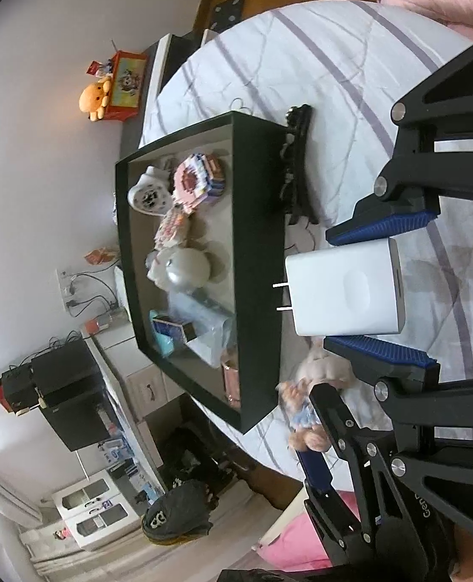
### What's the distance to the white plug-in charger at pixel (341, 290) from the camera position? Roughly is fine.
4 inches.

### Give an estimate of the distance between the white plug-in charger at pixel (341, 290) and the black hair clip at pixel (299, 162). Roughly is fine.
5 inches.

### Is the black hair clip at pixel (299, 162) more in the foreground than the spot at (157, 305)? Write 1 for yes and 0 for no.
1

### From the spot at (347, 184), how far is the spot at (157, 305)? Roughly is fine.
13 inches.

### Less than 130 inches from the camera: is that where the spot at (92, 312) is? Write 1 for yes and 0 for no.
1

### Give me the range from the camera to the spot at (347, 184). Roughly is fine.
6 inches.

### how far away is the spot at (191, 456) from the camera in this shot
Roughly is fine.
64 inches.

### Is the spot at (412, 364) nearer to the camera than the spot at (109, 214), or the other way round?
The spot at (412, 364).

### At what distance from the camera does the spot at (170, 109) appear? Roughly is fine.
10 inches.

